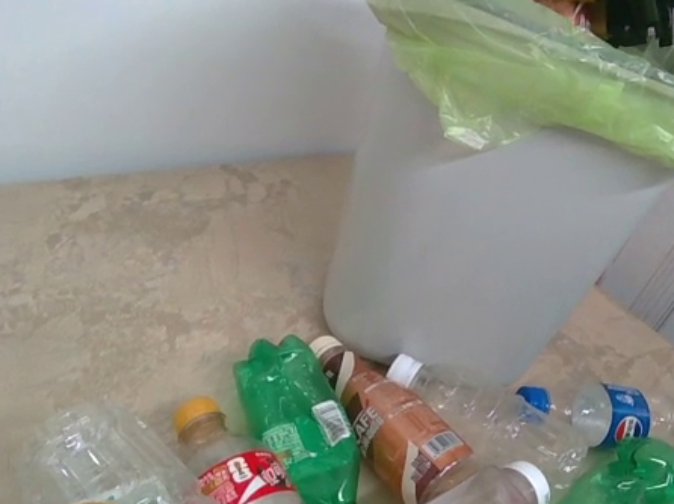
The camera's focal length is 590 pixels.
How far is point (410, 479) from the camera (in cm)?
38.6
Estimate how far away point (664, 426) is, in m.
0.52
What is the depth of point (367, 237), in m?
0.44
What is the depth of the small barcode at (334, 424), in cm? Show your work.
True span ≈ 2.7 cm
Endpoints: (322, 403), (341, 437)
Span in pixels = √((341 − 322)² + (437 − 403)²) = 39 px
Distance from the camera = focal length × true span ÷ span in pixels = 590 × 2.7 ÷ 39 = 40.8 cm
